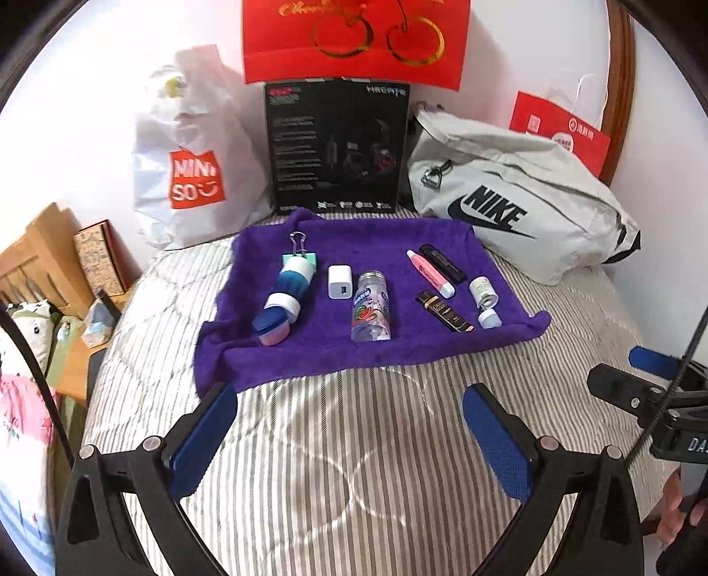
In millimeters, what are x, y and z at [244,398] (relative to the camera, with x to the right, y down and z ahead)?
(-103, 88, 238)

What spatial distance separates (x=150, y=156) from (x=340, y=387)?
405mm

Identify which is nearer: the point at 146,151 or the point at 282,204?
the point at 146,151

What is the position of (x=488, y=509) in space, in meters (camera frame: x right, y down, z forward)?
(0.121, 0.176, 0.166)

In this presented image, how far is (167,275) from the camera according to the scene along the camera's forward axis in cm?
35.0

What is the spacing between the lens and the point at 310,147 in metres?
0.357

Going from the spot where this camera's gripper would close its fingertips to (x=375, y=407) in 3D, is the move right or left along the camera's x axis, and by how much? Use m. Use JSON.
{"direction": "right", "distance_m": 0.024}

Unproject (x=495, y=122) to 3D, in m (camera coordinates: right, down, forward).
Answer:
(0.293, -0.373, 0.394)

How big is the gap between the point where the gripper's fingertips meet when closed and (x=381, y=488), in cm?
13.0

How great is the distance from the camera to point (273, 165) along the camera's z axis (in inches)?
14.65

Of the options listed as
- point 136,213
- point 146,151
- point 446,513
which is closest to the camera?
point 446,513

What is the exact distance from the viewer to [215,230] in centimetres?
37.7

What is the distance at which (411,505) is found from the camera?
17.6cm

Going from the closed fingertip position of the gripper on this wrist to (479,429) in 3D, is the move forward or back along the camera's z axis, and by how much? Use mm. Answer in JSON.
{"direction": "back", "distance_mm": 39}

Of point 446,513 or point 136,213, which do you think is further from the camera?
point 136,213

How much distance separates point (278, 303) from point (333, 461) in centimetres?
15.9

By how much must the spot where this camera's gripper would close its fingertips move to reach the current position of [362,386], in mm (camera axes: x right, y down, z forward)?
(11, 41, 122)

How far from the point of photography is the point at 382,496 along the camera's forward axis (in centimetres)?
18.3

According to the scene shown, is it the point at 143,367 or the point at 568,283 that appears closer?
the point at 143,367

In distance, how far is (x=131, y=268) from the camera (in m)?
0.587

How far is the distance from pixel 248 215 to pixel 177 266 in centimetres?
14.3

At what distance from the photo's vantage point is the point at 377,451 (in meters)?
0.210

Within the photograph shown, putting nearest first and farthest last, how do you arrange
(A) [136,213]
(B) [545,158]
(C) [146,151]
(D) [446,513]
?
1. (D) [446,513]
2. (C) [146,151]
3. (B) [545,158]
4. (A) [136,213]

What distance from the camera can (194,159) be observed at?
27.1cm

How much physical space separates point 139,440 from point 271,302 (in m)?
0.213

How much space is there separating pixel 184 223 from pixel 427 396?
0.403 metres

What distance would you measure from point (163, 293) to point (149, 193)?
0.521 feet
